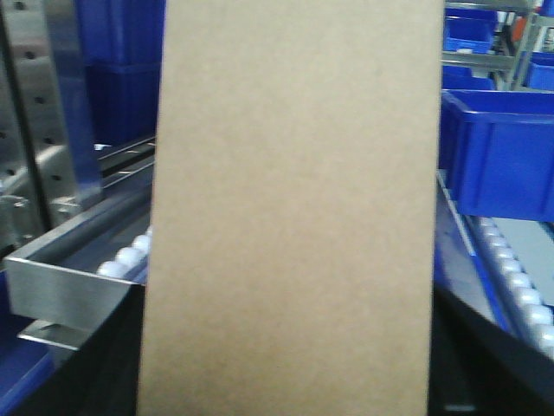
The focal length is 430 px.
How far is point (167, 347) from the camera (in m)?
0.084
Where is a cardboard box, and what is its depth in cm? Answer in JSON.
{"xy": [294, 198], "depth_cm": 8.4}
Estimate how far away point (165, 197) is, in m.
0.086
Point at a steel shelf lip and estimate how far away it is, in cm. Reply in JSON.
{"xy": [61, 291], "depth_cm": 43.4}
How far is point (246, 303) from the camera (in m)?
0.085
